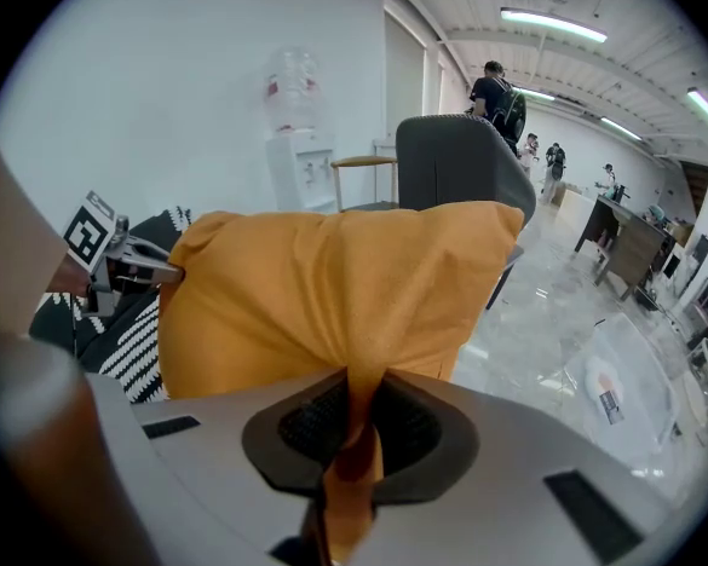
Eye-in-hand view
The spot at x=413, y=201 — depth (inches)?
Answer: about 21.3 in
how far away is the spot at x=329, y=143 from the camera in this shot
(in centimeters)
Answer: about 87.9 cm
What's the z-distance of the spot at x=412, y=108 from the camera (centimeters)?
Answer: about 183.3 cm
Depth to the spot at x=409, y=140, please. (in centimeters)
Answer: about 40.0 cm
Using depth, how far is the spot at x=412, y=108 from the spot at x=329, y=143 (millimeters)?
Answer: about 2078 mm
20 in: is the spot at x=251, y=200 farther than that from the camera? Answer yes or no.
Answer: yes
